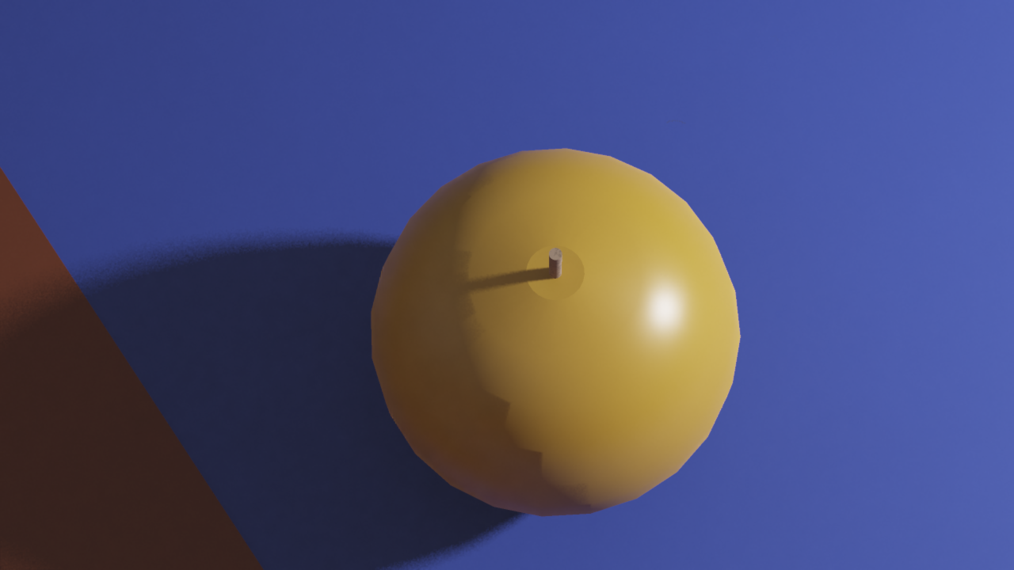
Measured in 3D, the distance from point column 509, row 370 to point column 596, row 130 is 4 inches.
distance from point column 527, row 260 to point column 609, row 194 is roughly 1 inch
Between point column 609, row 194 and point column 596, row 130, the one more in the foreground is point column 609, row 194.
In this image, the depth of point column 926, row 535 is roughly 14 inches.
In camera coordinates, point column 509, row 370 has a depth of 12 inches.
